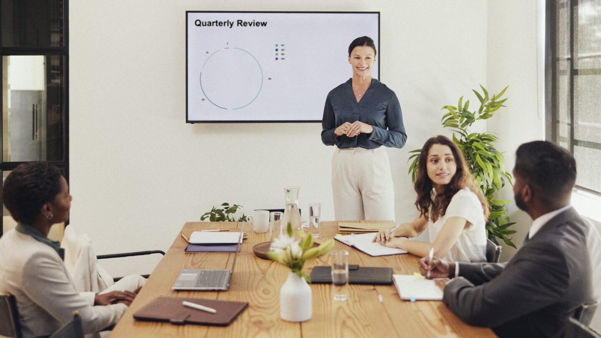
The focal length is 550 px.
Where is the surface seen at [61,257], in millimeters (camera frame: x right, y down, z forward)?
(-850, 313, 1968)

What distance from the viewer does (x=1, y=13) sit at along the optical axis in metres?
4.51

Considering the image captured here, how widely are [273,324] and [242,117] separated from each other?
3049mm

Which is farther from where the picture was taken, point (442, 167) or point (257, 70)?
point (257, 70)

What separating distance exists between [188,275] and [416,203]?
1.20 m

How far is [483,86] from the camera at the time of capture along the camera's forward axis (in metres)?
4.57

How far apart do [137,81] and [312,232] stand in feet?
8.10

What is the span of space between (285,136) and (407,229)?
2.07 metres

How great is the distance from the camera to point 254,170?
4.60m

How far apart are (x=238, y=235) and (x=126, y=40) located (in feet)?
8.27

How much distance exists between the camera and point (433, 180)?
259cm

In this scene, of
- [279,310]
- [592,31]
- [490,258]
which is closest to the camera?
[279,310]

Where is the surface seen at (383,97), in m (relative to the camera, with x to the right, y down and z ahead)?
(0.56, -0.49, 3.76)

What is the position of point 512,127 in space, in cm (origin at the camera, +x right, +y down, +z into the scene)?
(164, -32, 430)

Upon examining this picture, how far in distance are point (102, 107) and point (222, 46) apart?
110 centimetres

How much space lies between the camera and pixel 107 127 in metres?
4.51

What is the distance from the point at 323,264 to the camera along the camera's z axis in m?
2.20

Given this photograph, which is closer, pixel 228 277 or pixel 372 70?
pixel 228 277

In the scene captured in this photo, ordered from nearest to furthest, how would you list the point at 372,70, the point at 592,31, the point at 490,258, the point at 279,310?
the point at 279,310, the point at 490,258, the point at 592,31, the point at 372,70

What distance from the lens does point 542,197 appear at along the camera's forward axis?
5.30ft

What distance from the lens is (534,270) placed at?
1.51m

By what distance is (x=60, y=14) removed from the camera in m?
4.53

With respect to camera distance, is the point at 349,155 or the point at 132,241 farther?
the point at 132,241
